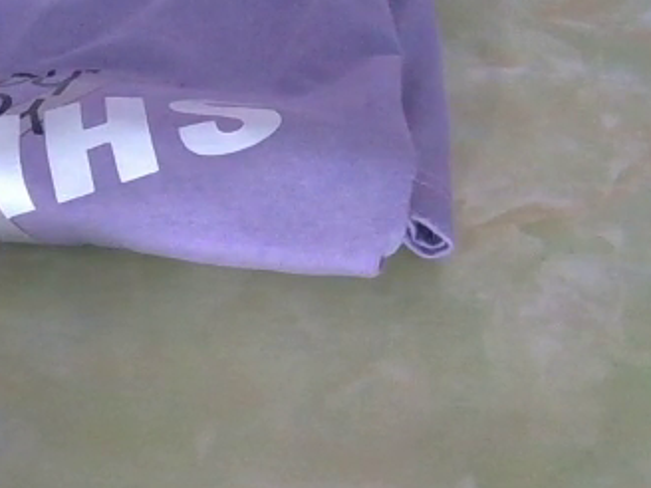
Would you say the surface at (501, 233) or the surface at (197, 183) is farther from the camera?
The surface at (501, 233).
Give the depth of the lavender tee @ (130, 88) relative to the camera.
About 21.4 cm.
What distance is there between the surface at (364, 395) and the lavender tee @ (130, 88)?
About 10.5 cm.
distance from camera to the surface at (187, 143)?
About 19.1 cm.
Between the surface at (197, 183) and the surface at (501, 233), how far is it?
About 8.9 cm.
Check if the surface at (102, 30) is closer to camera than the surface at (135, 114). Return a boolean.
False
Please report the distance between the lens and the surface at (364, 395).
About 18.8 cm.
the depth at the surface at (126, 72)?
About 23.6 cm.
